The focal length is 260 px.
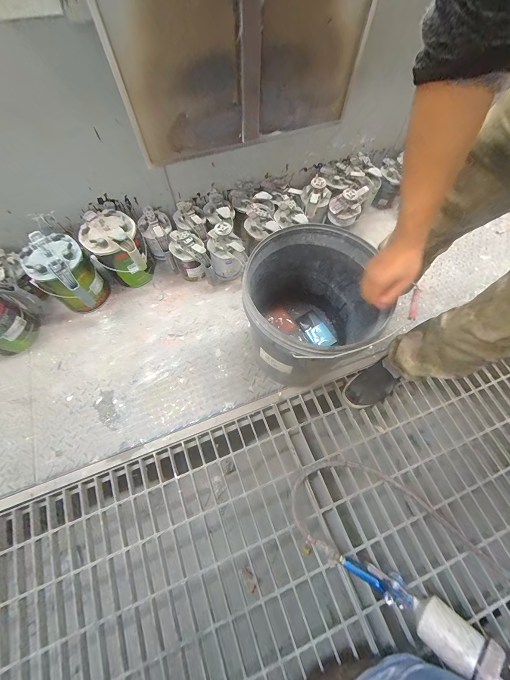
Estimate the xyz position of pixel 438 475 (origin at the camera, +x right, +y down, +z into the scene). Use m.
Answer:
(0.683, 0.503, 0.971)

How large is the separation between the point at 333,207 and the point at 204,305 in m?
0.594

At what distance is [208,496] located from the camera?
96.2cm

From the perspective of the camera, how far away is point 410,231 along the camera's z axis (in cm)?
42.7

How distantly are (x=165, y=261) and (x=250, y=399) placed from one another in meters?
0.626

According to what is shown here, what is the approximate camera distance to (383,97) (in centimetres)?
88.0

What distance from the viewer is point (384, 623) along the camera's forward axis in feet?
2.165

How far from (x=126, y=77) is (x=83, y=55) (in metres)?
0.097

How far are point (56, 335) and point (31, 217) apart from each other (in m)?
0.366

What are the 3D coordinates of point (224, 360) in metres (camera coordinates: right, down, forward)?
(-0.103, 0.070, 0.874)

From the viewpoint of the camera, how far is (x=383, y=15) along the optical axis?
25.69 inches

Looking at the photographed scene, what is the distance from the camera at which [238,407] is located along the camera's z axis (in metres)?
0.814

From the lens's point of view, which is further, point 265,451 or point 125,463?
point 265,451

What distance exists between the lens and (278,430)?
983mm

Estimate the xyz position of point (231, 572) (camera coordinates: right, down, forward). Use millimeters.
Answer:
(-76, 767, 863)

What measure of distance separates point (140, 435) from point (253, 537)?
1.642ft

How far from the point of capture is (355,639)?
72.9cm

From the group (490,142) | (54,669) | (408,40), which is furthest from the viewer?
(408,40)

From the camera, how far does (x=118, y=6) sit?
47.6 centimetres

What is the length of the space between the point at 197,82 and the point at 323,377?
2.784 feet

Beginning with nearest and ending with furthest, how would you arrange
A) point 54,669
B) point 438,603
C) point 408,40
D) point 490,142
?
point 490,142, point 438,603, point 54,669, point 408,40

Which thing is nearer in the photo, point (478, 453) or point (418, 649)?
point (418, 649)
